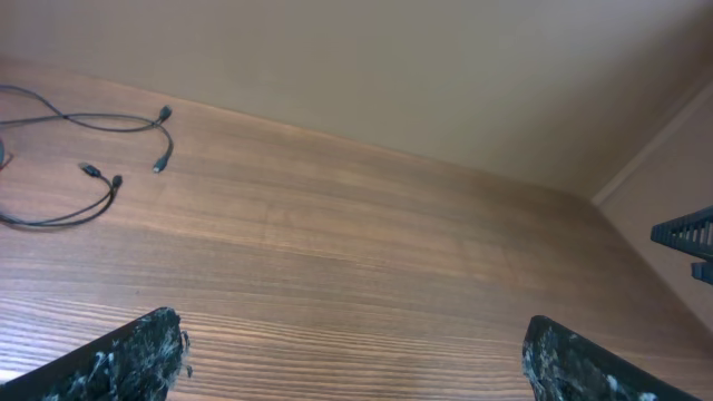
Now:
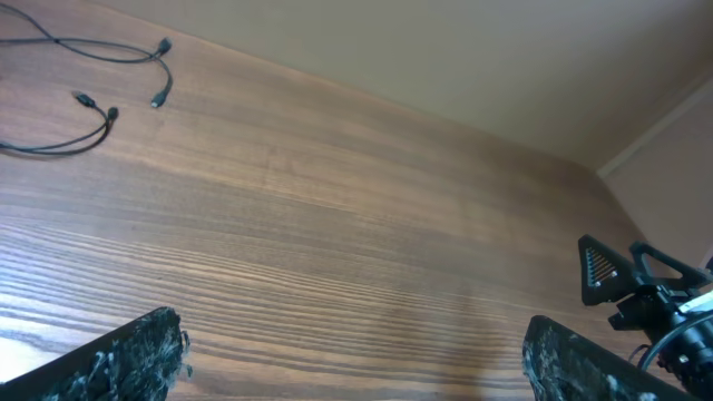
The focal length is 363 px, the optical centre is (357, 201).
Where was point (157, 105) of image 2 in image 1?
[159, 169]
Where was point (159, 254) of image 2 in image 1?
hidden
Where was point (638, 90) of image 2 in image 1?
[619, 121]
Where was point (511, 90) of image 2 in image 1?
[498, 129]
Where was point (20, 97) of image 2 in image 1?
[31, 173]
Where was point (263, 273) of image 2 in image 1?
[265, 330]
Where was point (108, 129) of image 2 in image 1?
[113, 197]
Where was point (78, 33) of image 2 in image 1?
[85, 108]
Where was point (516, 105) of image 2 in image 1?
[504, 142]
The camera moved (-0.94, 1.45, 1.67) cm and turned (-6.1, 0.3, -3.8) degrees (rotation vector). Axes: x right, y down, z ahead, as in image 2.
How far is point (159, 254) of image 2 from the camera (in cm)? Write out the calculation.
In image 1: hidden, so can't triangulate
Depth by eye: about 40.8 cm
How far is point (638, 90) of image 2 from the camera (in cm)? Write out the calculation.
In image 1: (619, 121)
Lens distortion: small
Corrected for the turn = (619, 121) rotated by (6.1, -0.3, 3.8) degrees = (629, 98)
Disparity in x = 629 - 638 = -9 px, too small to triangulate
Depth by eye: about 87.5 cm
